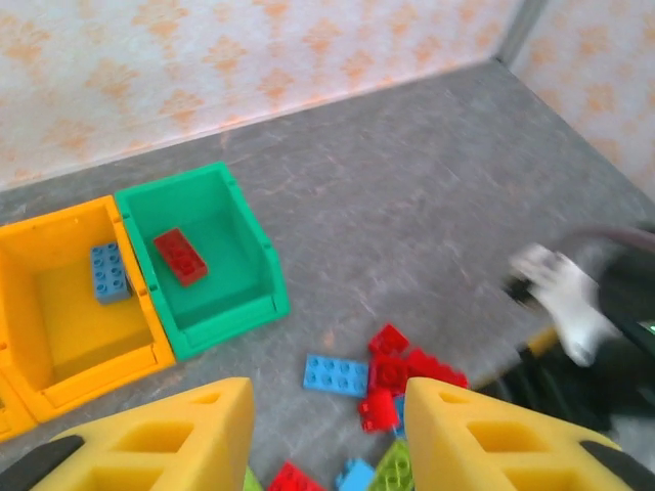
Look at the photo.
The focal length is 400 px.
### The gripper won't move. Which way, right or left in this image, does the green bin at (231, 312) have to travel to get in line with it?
Right.

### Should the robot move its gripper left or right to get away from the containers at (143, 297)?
Right.

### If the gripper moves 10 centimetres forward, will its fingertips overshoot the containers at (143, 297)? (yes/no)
No.

